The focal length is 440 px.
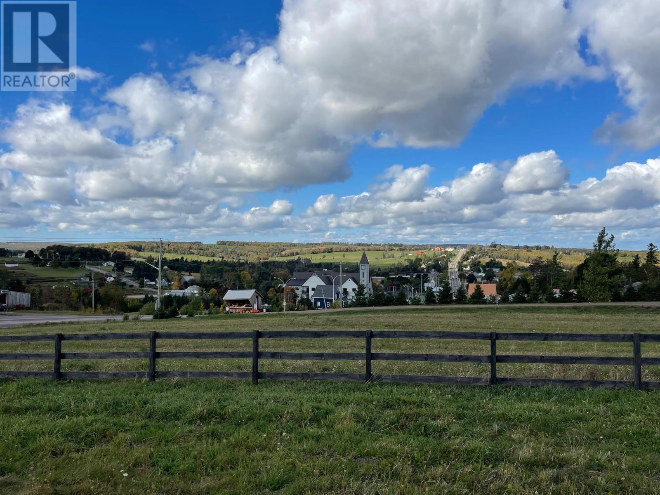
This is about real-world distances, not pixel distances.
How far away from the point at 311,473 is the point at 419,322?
24077 millimetres

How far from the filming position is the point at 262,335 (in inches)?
392

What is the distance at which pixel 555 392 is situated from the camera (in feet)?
28.4

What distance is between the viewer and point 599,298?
153 ft

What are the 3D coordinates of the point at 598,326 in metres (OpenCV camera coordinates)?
(15.38, 4.52, 25.30)

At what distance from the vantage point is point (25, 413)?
7.65 meters

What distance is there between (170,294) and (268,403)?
66.9 meters

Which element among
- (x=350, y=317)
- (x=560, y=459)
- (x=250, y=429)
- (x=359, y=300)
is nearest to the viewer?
(x=560, y=459)

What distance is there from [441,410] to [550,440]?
1.66 metres

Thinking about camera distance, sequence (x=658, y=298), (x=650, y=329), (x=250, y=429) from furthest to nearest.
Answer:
(x=658, y=298), (x=650, y=329), (x=250, y=429)

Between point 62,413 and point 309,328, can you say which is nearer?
point 62,413

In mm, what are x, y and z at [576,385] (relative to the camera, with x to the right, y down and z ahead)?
(4970, 2779, 8930)

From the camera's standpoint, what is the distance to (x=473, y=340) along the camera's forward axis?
21.4 metres

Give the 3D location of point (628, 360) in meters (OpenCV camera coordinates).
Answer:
(5.94, 2.25, 8.79)

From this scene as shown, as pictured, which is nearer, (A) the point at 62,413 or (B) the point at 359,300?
(A) the point at 62,413

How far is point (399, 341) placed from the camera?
63.8 ft

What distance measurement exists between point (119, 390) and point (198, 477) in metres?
4.59

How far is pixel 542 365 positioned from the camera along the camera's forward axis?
11484mm

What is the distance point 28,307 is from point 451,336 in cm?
9016

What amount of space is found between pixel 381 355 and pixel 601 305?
118 ft

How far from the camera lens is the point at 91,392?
29.2ft

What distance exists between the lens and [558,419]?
7.08 meters

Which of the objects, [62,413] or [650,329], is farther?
[650,329]
